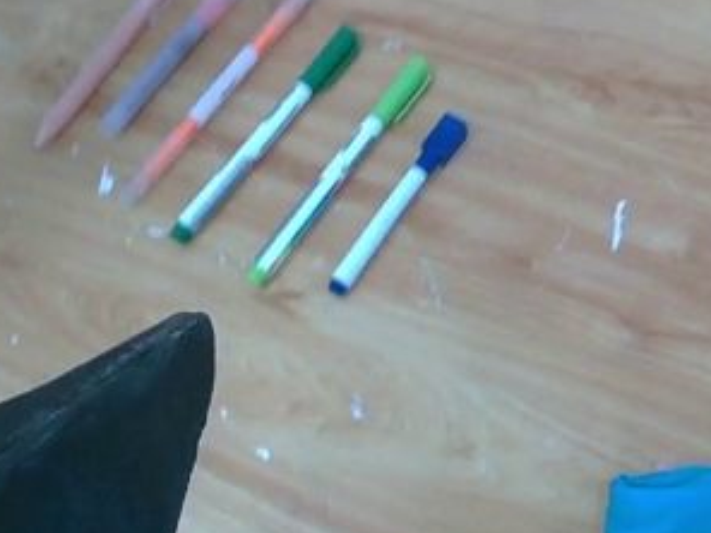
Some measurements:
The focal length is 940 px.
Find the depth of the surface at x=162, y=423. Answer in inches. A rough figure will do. Approximately 5 in.
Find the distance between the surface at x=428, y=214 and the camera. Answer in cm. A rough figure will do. Approximately 44 cm.
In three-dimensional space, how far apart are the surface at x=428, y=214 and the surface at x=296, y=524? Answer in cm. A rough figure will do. Approximately 15 cm.
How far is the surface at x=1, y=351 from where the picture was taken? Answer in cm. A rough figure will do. Approximately 46 cm.
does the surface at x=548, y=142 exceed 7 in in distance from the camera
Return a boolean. True
